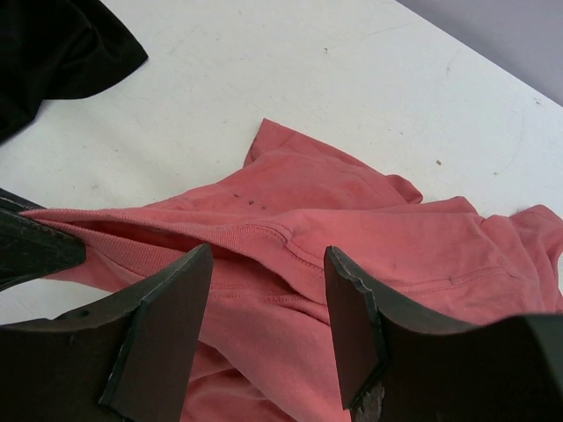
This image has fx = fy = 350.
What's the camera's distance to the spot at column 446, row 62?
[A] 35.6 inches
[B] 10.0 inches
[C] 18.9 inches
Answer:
C
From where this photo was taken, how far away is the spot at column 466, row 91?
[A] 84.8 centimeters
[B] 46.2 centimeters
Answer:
B
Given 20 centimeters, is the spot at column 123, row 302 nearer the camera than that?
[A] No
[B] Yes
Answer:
B
